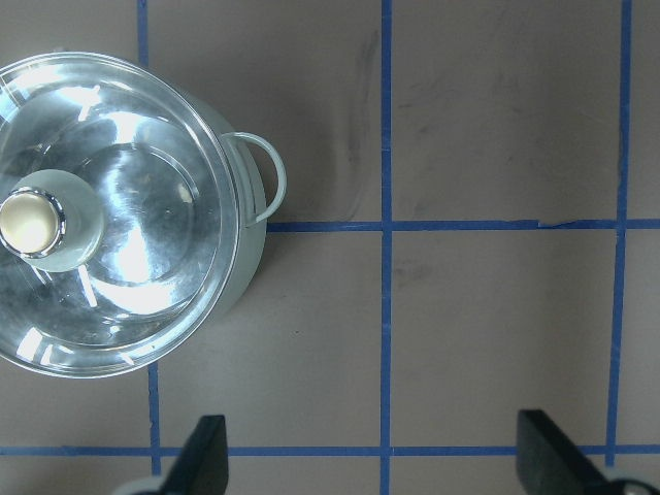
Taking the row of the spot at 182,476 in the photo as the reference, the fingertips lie above it.
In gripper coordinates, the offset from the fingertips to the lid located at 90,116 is 0.220 m left, 0.147 m up and 0.263 m forward.
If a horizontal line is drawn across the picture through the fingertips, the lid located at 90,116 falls above it.
